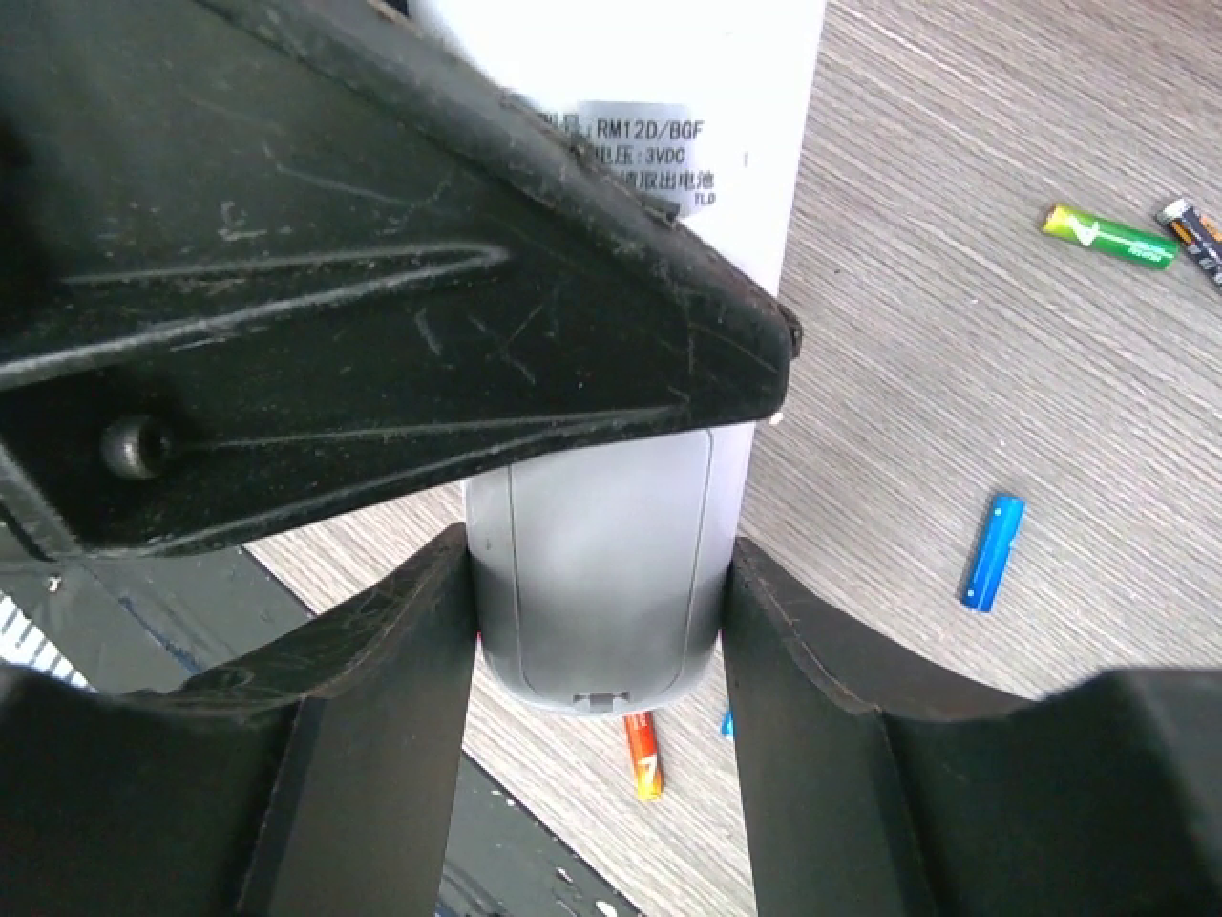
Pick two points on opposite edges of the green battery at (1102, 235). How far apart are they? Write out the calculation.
Actual size ≈ 4.3 cm
Edges: (1047, 217), (1173, 258)
Size in the image = √((1173 − 1047)² + (258 − 217)²) = 133 px
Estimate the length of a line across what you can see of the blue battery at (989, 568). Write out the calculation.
Actual size ≈ 4.2 cm
Edges: (977, 608), (1011, 497)
Size in the image = √((1011 − 977)² + (608 − 497)²) = 116 px
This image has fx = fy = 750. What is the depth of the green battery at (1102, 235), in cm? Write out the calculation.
Depth = focal length × actual size / size in the image = 750 × 4.3 / 133 = 24.2 cm
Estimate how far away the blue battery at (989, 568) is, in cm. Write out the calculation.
Depth = focal length × actual size / size in the image = 750 × 4.2 / 116 = 27.2 cm
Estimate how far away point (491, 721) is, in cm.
31.3
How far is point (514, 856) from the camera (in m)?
0.31
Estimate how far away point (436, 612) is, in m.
0.10
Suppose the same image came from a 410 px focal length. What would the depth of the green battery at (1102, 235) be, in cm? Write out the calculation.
Depth = focal length × actual size / size in the image = 410 × 4.3 / 133 = 13.3 cm
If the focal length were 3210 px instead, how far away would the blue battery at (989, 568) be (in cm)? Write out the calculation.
Depth = focal length × actual size / size in the image = 3210 × 4.2 / 116 = 116.2 cm
